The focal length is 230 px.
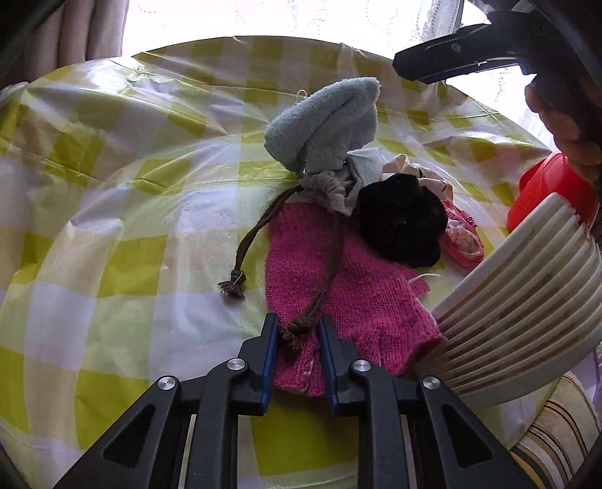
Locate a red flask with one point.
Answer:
(542, 192)

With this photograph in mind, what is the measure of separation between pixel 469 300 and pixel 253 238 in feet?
0.44

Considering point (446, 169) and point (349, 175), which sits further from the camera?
point (446, 169)

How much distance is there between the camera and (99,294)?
12.0 cm

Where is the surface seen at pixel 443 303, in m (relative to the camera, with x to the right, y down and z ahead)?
(0.065, 0.019, 0.087)

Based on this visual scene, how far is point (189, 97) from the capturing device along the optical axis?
250 millimetres

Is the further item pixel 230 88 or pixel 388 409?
pixel 230 88

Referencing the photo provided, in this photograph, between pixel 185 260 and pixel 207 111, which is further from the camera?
pixel 207 111

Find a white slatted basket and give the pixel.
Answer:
[519, 301]

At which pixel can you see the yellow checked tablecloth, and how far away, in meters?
[113, 226], 0.153 meters

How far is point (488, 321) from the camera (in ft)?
0.20

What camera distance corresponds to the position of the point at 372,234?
6.16 inches

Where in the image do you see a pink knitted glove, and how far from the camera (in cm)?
(361,293), 12.8 cm

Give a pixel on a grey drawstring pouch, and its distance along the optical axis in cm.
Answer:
[350,181], 16.9 cm

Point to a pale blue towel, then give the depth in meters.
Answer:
(324, 124), 0.152 meters

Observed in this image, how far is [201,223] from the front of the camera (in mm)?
173

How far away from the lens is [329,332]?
0.10 meters

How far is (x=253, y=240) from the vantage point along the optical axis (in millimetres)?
166

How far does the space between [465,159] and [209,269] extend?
1.604 ft

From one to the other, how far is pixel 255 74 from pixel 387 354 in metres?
0.44

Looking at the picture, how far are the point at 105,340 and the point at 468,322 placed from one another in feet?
0.63

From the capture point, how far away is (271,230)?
16.8 centimetres

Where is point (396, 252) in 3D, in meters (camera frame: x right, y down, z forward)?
(0.071, -0.005, 0.154)
